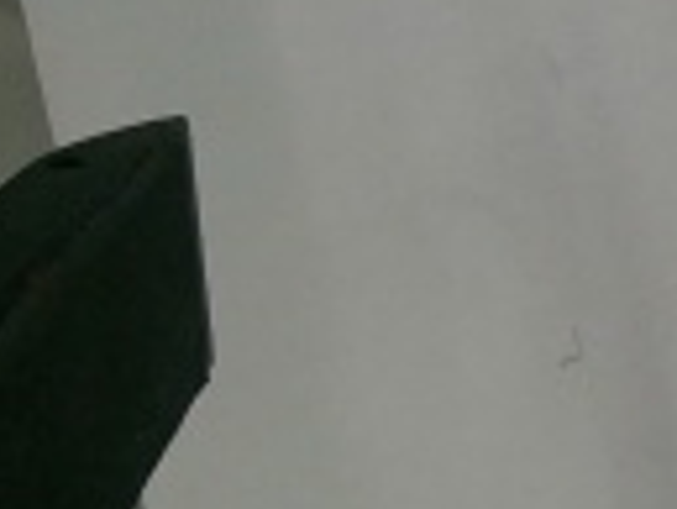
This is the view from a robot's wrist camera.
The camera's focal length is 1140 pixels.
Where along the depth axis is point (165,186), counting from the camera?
0.091 m
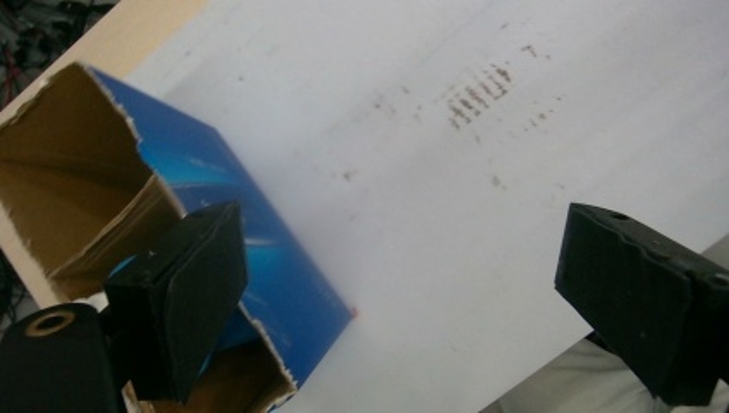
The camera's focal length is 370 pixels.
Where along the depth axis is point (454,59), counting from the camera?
0.364 m
